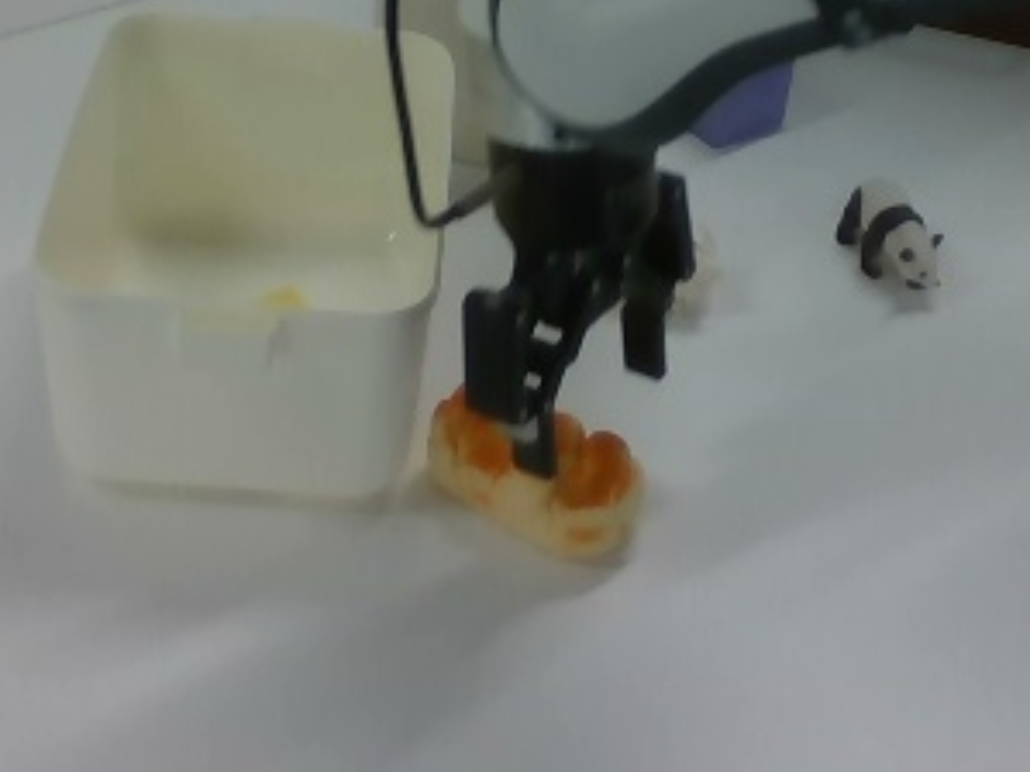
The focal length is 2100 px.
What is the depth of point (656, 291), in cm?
97.6
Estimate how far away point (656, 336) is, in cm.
100.4
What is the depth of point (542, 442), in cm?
94.4
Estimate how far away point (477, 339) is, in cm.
90.8
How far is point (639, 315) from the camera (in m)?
1.006
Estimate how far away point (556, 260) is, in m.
0.916
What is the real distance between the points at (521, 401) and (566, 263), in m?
0.063
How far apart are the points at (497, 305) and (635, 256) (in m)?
0.082
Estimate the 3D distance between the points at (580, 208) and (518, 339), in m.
0.062
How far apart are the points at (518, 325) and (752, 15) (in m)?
0.250
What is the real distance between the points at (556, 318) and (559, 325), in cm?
0.8
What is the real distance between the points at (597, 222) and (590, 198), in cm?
1.2
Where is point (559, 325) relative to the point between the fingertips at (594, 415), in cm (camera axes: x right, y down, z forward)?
-1.7, -4.9, -5.5
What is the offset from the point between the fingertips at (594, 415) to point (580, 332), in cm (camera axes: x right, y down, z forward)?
-0.8, -4.6, -6.0
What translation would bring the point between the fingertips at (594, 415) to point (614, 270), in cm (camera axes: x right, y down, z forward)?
0.8, -7.2, -3.7
